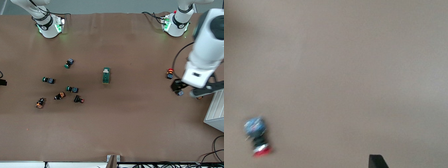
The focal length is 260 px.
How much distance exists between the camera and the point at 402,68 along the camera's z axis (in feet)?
1.811

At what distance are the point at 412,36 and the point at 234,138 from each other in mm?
443

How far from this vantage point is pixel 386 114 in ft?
1.823

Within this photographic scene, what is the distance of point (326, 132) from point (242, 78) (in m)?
0.221

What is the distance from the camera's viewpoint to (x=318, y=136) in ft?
1.828

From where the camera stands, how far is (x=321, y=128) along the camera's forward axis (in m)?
0.556

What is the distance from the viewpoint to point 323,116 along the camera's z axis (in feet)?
1.822

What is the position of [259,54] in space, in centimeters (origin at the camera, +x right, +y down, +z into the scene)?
(-16.8, -6.5, 54.9)

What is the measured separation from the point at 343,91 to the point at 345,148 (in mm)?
120

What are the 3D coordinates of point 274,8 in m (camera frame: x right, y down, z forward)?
(-0.134, -0.165, 0.545)

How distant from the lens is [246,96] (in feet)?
1.813

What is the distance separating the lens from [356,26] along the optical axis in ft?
1.797

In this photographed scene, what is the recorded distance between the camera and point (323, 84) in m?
0.552

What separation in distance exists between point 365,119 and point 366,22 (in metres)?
0.205

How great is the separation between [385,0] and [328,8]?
0.121m

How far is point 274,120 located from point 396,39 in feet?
1.025

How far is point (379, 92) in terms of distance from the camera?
55.4cm

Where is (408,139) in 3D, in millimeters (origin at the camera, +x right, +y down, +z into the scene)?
(148, 114, 558)
